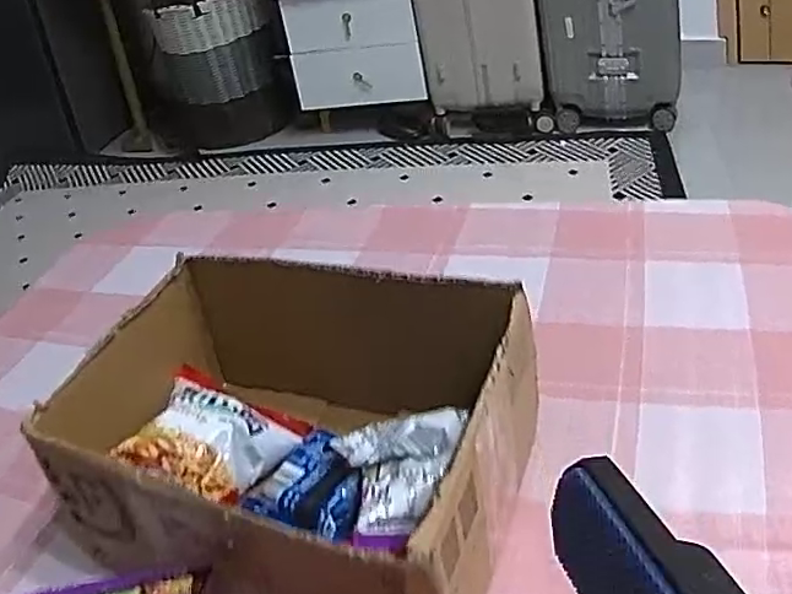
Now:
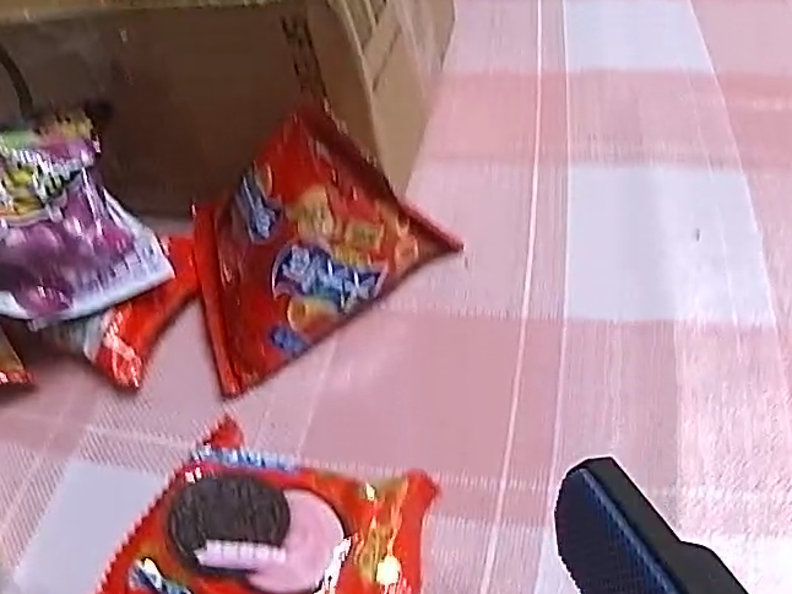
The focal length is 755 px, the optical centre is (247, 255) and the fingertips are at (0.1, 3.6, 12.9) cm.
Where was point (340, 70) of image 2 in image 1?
out of view
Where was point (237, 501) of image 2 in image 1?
out of view
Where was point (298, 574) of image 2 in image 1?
out of view
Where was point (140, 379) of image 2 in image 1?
out of view
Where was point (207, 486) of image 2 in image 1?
out of view
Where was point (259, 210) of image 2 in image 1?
out of view
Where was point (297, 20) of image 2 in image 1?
[394, 580]
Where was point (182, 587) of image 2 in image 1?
out of view
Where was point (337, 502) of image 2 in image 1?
out of view
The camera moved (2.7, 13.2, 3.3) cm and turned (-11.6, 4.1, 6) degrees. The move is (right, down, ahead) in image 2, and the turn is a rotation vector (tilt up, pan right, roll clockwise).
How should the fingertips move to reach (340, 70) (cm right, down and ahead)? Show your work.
Match in image 1: out of view, so can't triangulate
Depth by eye ≈ 24.7 cm
Right of the camera ≈ 3.1 cm
Down from the camera ≈ -6.2 cm
Offset = (right, down, depth) - fingertips = (3.1, -6.2, 24.7) - (0.1, 3.6, 12.9) = (3.0, -9.8, 11.8) cm
Between the fingers? no
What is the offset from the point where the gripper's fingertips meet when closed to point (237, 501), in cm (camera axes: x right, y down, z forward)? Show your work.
Match in image 1: out of view, so can't triangulate
Depth by eye ≈ 19.2 cm
Right of the camera ≈ -0.3 cm
Down from the camera ≈ 6.5 cm
Offset = (right, down, depth) - fingertips = (-0.3, 6.5, 19.2) - (0.1, 3.6, 12.9) = (-0.4, 2.9, 6.3) cm
Between the fingers? no
